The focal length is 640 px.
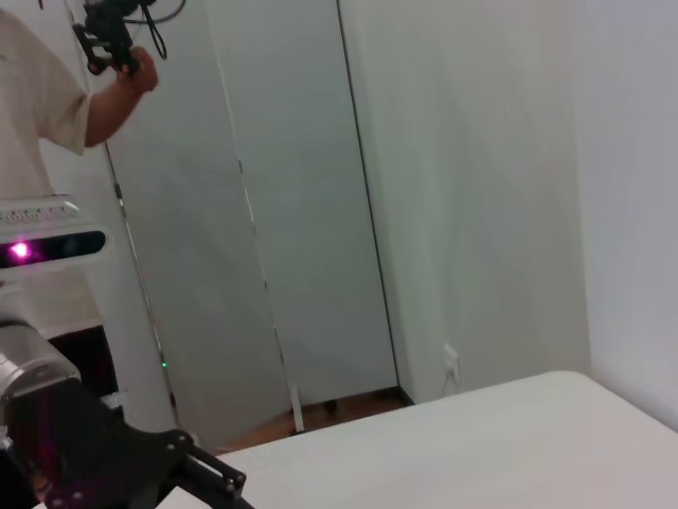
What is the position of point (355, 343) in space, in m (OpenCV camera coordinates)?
(0.026, 0.241, 1.781)

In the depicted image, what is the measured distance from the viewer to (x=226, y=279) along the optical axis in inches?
65.67

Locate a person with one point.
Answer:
(64,95)

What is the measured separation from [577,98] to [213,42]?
115.1 centimetres

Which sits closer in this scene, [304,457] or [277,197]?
[304,457]

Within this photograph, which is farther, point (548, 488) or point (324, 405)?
point (324, 405)

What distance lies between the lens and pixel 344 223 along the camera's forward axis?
1716mm

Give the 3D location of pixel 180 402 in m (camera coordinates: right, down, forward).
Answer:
(-0.434, 0.383, 1.690)

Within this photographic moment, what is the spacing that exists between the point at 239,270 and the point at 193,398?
0.359 m

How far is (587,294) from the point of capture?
28.55 inches

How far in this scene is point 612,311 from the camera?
68.1 cm

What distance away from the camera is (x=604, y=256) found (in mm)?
674

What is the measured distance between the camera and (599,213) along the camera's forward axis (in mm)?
665

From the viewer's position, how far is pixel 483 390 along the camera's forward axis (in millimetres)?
724

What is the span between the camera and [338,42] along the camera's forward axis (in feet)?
5.416

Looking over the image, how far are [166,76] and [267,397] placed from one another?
867mm

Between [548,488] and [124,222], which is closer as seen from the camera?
[548,488]

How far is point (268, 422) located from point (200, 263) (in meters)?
0.481
